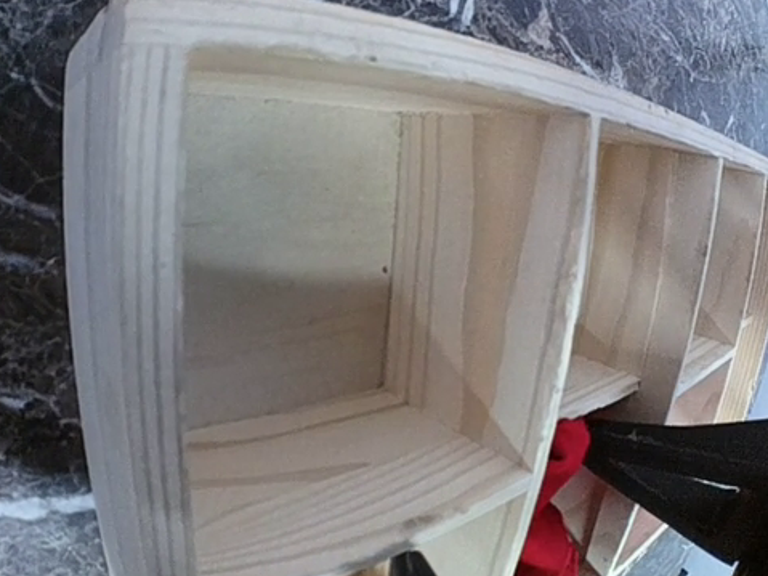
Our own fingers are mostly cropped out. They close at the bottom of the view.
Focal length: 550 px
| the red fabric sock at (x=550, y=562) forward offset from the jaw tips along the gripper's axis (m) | 0.03 |
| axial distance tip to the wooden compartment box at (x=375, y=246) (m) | 0.06 |
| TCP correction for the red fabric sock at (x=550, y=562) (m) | right by 0.06 / down by 0.05 |
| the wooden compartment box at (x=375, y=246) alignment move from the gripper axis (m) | right by 0.01 / up by 0.04 |
